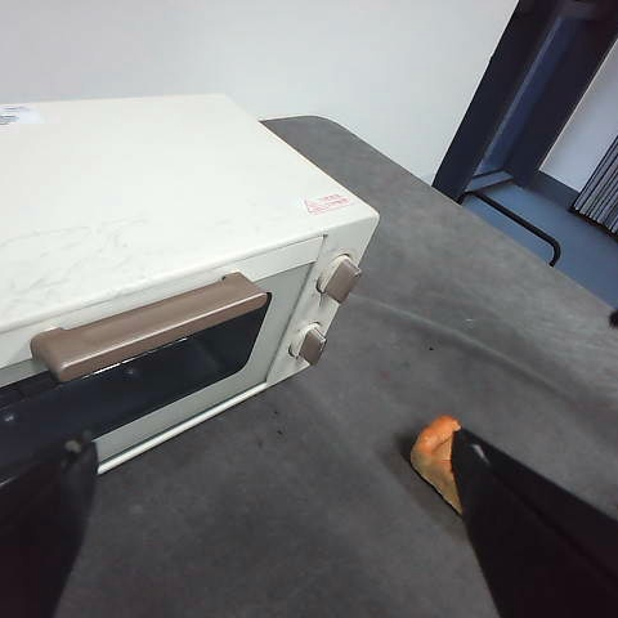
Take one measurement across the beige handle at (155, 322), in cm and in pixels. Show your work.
Physical size ≈ 13.2 cm
Edge pixels: (42, 360), (260, 288)
Size in pixels = √((260 − 42)² + (360 − 288)²) = 230 px
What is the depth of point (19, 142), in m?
0.383
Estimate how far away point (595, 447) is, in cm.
64.2
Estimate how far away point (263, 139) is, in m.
0.493
